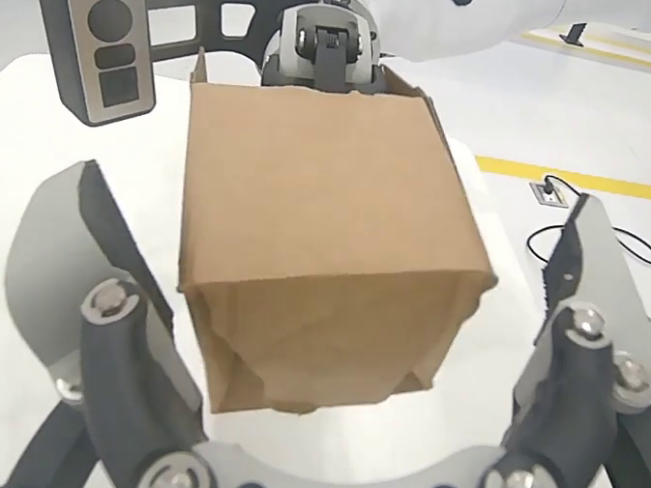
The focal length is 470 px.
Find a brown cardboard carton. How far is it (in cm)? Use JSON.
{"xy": [334, 257], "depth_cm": 10.1}
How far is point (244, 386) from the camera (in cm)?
12.4
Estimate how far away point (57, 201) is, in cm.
9.5
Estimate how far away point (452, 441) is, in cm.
32.6
